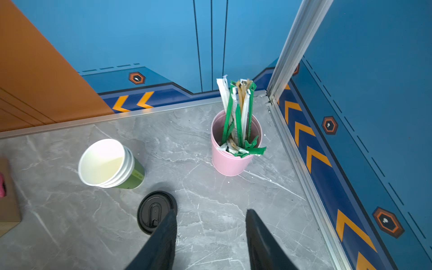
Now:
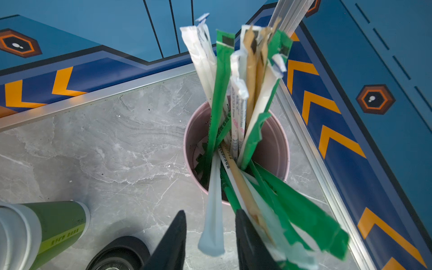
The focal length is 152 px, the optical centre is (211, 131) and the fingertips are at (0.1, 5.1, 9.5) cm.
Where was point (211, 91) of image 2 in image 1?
[227, 103]
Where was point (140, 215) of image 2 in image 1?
[175, 181]
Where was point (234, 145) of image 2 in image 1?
[235, 133]
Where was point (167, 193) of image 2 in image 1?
[193, 171]
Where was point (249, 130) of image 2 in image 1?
[241, 122]
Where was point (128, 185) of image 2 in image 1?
[170, 162]
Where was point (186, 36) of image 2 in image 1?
[218, 82]
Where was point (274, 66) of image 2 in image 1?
[247, 93]
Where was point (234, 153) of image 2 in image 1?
[236, 139]
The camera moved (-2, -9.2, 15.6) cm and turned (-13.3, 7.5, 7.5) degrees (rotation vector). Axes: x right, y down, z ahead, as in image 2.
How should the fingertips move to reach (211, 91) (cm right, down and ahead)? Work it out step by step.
Match in image 1: (227, 103)
Lens distortion: small
Corrected for the turn = (227, 103) rotated by (13.3, -7.5, -7.5) degrees = (201, 64)
Parallax in y = 64 − 91 = -27 px
Pixels from centre = 64 − 131 = -67 px
Depth = (focal length × move down − pixels from centre × move ahead) ÷ parallax = (152 × (-9.2) − (-67) × 15.6) ÷ (-27) = (-1398.4 − (-1045.2)) ÷ (-27) = -353.2 ÷ (-27) = 13.1 cm
Right of the camera = (x − centre x) × depth ÷ focal length = (211 − 211) × 13.1 ÷ 152 = 0.0 cm
Down from the camera = (y − centre y) × depth ÷ focal length = (91 − 131) × 13.1 ÷ 152 = -3.4 cm
Offset = (right, down, depth) − fingertips = (0.0, -3.4, 13.1) − (0.1, 5.1, 9.5) = (-0.1, -8.5, 3.6) cm
If I closed now, would that point be between the fingertips? no
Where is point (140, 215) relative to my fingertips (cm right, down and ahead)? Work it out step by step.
Match in image 1: (175, 181)
Lens distortion: small
Corrected for the turn = (175, 181) rotated by (13.3, -7.5, -7.5) degrees = (160, 151)
Parallax in y = 151 − 215 = -64 px
Pixels from centre = 151 − 131 = 20 px
Depth = (focal length × move down − pixels from centre × move ahead) ÷ parallax = (152 × (-9.2) − 20 × 15.6) ÷ (-64) = (-1398.4 − 312) ÷ (-64) = -1710.4 ÷ (-64) = 26.7 cm
Right of the camera ≈ -12.4 cm
Down from the camera ≈ 13.7 cm
Offset = (right, down, depth) − fingertips = (-12.4, 13.7, 26.7) − (0.1, 5.1, 9.5) = (-12.5, 8.6, 17.2) cm
If I closed now, would that point be between the fingertips? no
